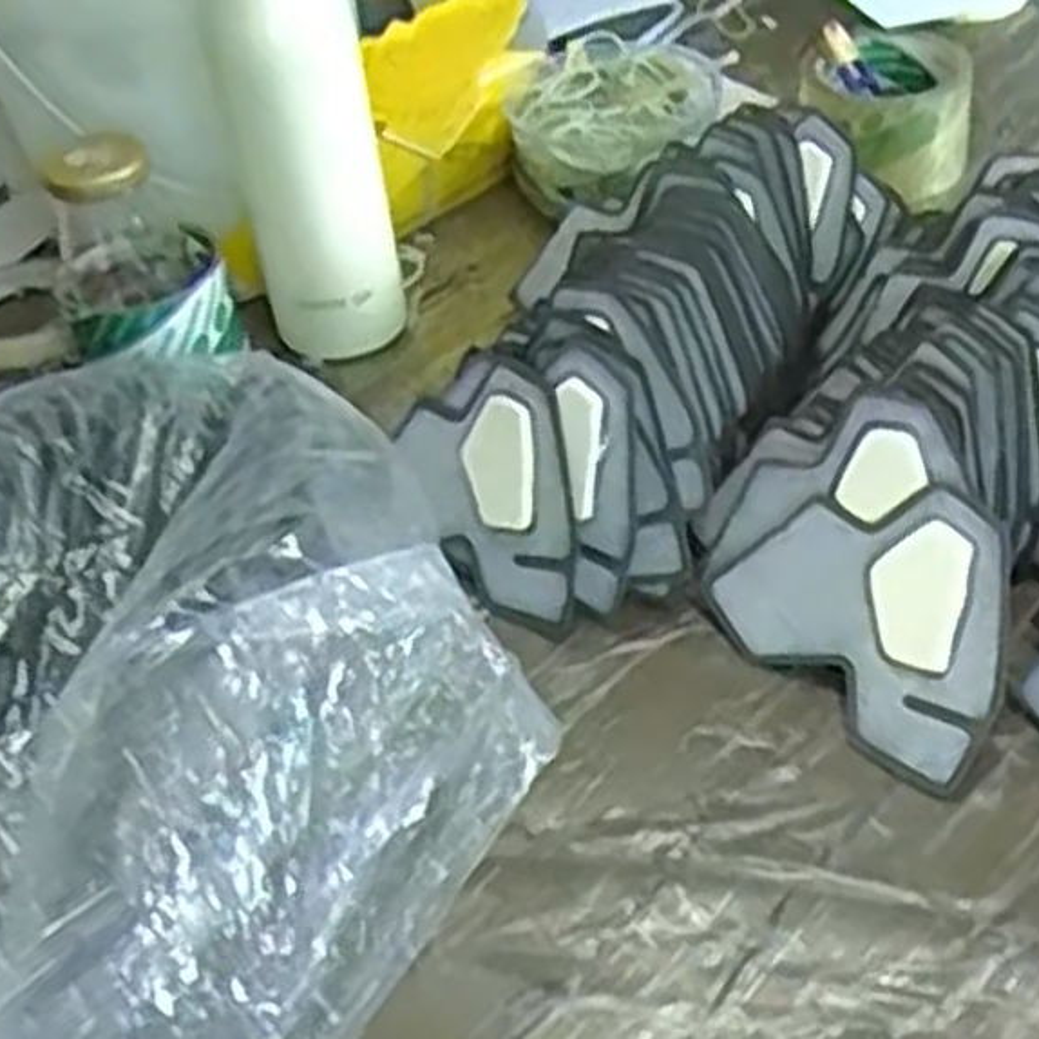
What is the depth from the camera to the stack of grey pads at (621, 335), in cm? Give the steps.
Opposite edges: (842, 130), (474, 592)
Actual span across the view ≈ 27.4 cm
Span in pixels = √((842 - 474)² + (592 - 130)²) = 591 px
Focal length ≈ 1440 px
Depth = focal length × actual span / span in pixels = 1440 × 27.4 / 591 = 66.8 cm
